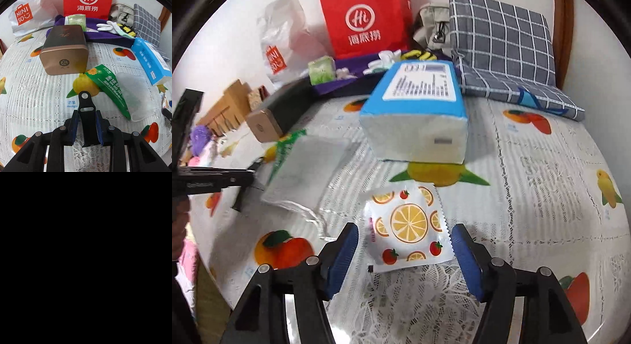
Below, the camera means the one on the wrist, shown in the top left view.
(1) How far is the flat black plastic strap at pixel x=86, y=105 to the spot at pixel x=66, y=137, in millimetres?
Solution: 63 mm
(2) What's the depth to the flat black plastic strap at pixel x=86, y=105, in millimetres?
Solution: 121 mm
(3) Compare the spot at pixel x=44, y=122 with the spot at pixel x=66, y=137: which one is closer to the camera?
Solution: The spot at pixel x=66, y=137
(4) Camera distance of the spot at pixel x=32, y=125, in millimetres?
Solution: 105 mm
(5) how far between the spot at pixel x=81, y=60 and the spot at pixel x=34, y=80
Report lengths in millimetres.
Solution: 107 mm
